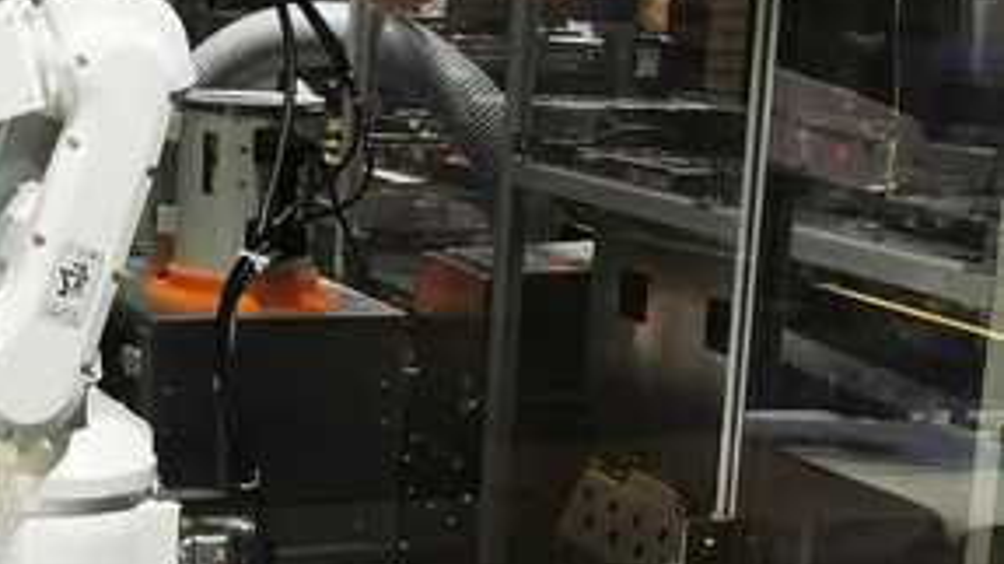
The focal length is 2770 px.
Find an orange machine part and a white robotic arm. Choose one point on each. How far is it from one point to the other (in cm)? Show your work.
Orange machine part: pixel (253, 299), depth ≈ 376.4 cm
White robotic arm: pixel (29, 264), depth ≈ 291.1 cm
Difference in the image plane ≈ 24.9 cm
Depth difference = 376.4 - 291.1 = 85.3 cm
Distance = sqrt(difference in the image plane^2 + depth difference^2) = sqrt(24.9^2 + 85.3^2) = 88.9 cm
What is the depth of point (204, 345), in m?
3.71
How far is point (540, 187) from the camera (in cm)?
433.2
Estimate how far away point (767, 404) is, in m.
2.90
